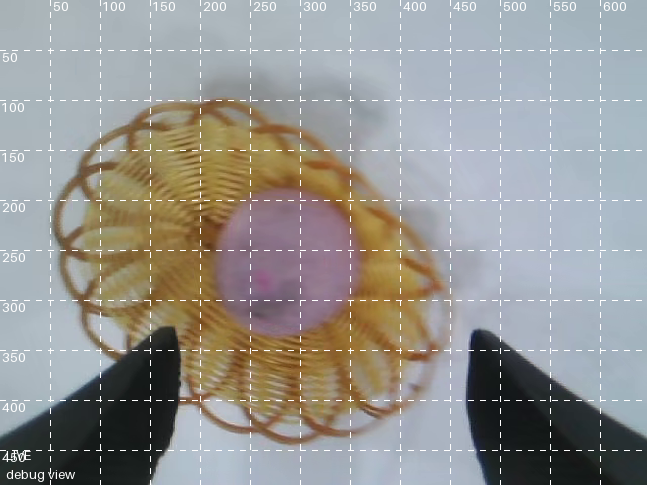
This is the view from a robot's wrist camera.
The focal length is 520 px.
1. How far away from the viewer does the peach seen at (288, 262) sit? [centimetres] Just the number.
24.2
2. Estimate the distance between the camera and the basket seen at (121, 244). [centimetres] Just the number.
25.9
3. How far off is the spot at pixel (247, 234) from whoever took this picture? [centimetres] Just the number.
24.5
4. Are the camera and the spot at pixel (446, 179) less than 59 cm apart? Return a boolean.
True
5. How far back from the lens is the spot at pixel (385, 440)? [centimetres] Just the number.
29.2
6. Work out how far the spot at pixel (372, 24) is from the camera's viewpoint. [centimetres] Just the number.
25.4
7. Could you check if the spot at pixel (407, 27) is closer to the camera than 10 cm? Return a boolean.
False
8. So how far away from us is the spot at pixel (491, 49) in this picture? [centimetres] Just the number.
25.7
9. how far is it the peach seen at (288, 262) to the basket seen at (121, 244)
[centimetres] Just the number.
8.6
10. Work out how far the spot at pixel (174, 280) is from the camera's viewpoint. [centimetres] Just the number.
26.2
